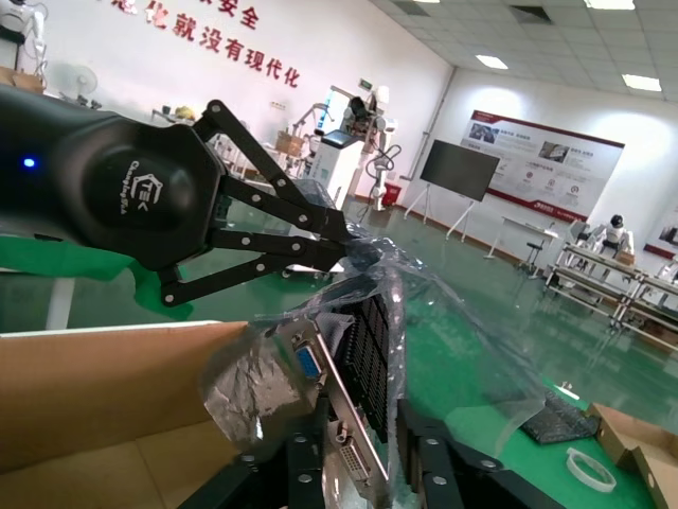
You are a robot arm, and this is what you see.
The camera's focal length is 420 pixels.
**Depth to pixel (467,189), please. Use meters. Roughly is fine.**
7.5

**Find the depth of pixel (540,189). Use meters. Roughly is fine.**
7.4

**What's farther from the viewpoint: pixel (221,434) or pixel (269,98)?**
pixel (269,98)

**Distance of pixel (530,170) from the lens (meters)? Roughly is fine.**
7.5

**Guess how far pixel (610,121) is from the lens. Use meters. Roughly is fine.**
7.0

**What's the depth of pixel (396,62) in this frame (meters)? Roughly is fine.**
7.9

